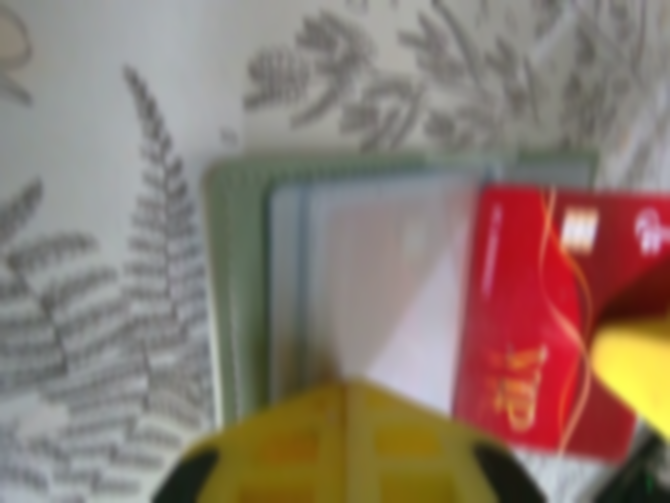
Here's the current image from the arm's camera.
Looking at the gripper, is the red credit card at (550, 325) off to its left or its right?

My answer: right.

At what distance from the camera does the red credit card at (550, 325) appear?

Its depth is about 11.7 centimetres.

